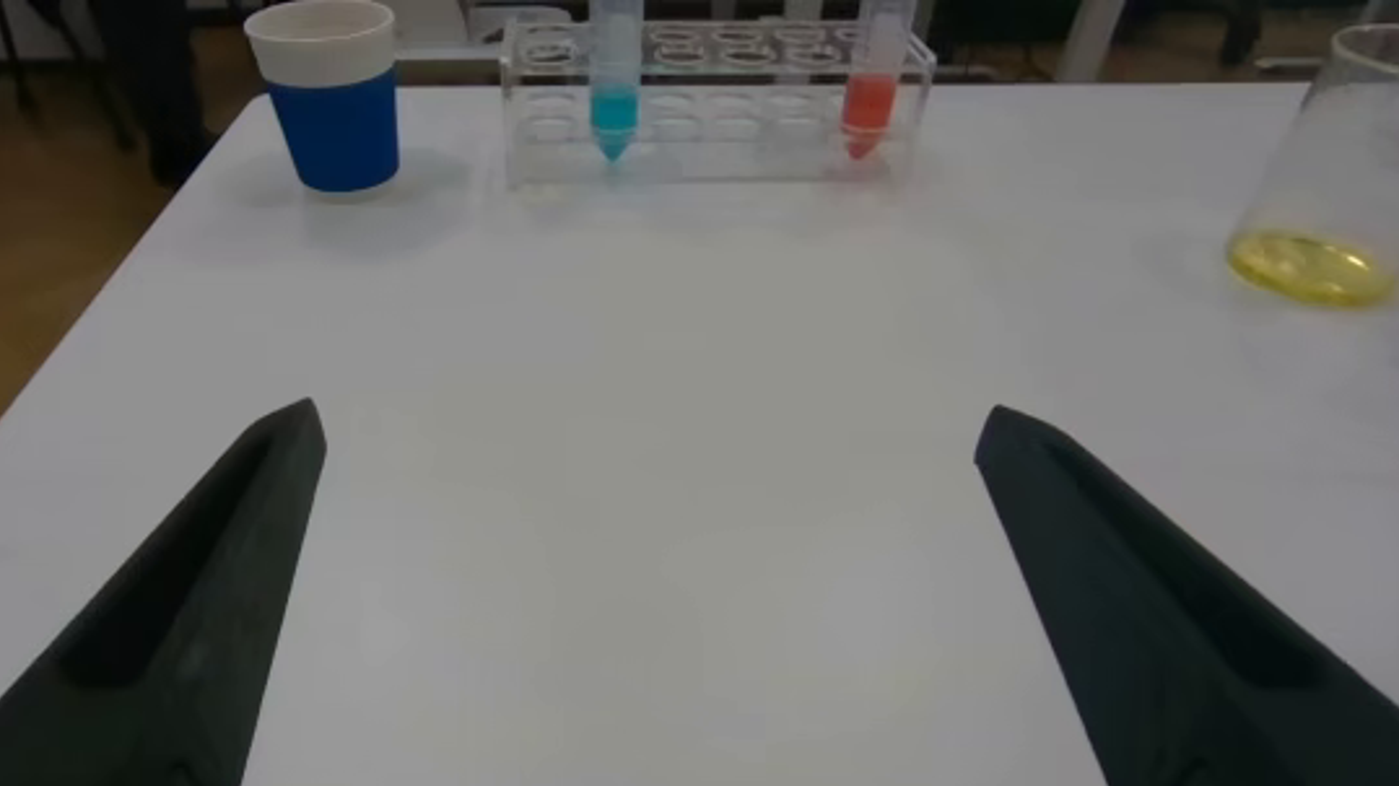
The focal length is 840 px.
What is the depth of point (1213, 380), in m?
0.367
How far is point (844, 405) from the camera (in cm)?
35.4
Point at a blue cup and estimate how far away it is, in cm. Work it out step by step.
Position in the image: (325, 47)
Opposite edges: (271, 99), (393, 95)
Apparent size = √((393 − 271)² + (99 − 95)²) = 122 px
Actual size ≈ 6.4 cm
Distance from the camera = focal length × actual size ÷ apparent size = 840 × 6.4 ÷ 122 = 44.1 cm
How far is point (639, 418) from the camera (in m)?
0.348
